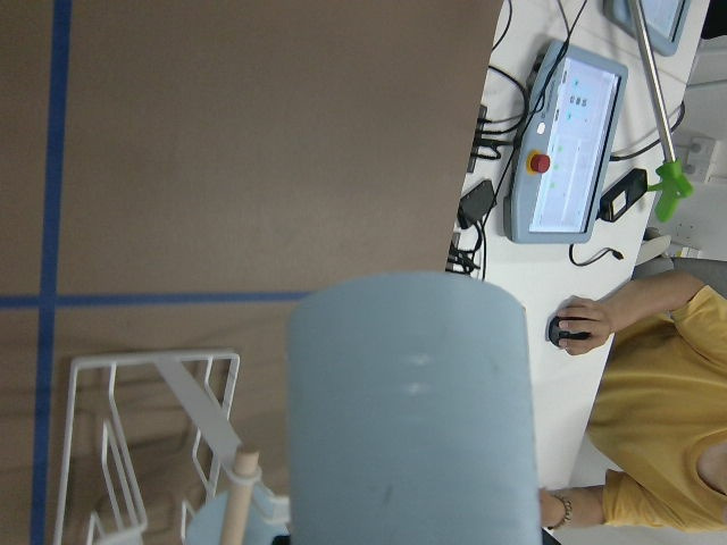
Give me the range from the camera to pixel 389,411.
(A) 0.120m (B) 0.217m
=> (A)
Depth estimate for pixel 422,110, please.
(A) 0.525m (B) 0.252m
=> (A)
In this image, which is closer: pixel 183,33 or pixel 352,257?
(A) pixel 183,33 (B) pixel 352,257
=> (A)
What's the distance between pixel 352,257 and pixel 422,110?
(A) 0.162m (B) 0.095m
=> (A)
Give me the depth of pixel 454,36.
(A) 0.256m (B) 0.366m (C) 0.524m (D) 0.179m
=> (C)
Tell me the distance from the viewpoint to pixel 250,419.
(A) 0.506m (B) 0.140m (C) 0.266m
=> (A)
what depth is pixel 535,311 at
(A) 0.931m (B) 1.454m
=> (A)
